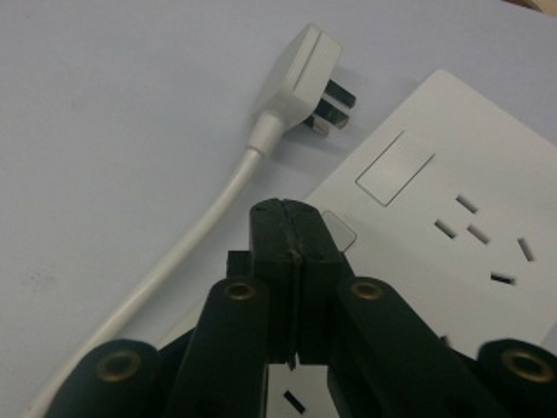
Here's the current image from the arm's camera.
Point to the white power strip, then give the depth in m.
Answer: (479,229), 0.132 meters
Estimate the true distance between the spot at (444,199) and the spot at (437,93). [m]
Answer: 0.044 meters
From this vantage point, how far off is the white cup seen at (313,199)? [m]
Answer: can't see any white cup
